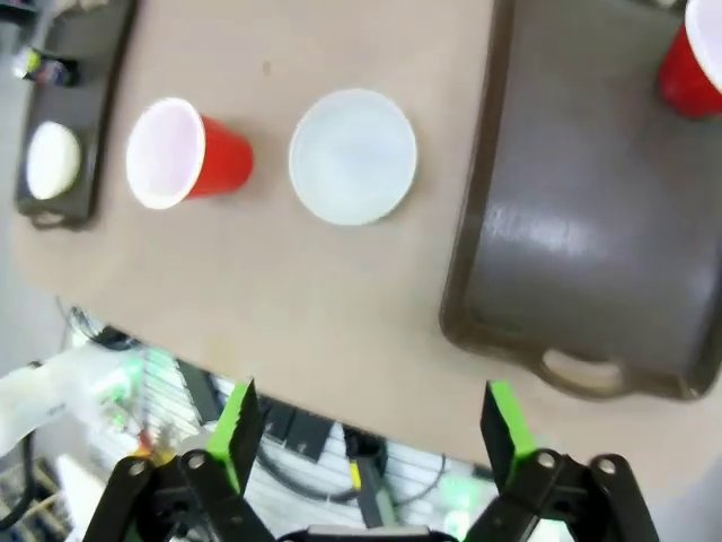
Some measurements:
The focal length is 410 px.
Determine whether point x=100, y=263 is located at a distance greater than 30 cm from the camera. Return a boolean. True
What is the distance between point x=100, y=263 and point x=688, y=60, measured point to point? Around 72.1 cm.
As seen in the photo, which lies farther from the camera: point x=689, y=312 or point x=688, y=60? Point x=689, y=312.
Under 50 cm from the camera, point x=434, y=139? Return a boolean. True
So how far is point x=434, y=139 from point x=689, y=312? Around 29.5 cm.
How big is the depth gap between point x=220, y=98 and point x=574, y=163? Around 10.1 cm.
Along the viewing direction, how far away is point x=678, y=382? Around 30.7 cm.
